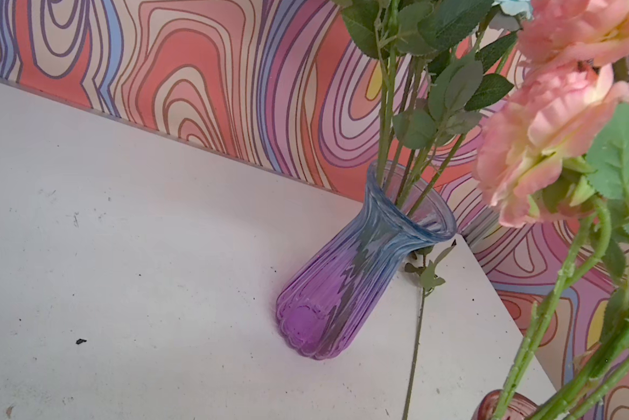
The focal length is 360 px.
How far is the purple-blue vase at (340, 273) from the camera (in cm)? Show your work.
Actual span ≈ 22.4 cm
Edge pixels: (283, 334), (425, 186)
Span in the image = √((425 - 283)² + (334 - 186)²) = 205 px
Depth = focal length × actual span / span in the image = 360 × 22.4 / 205 = 39.3 cm
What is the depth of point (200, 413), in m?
0.343
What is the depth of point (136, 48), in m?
0.533
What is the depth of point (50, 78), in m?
0.534
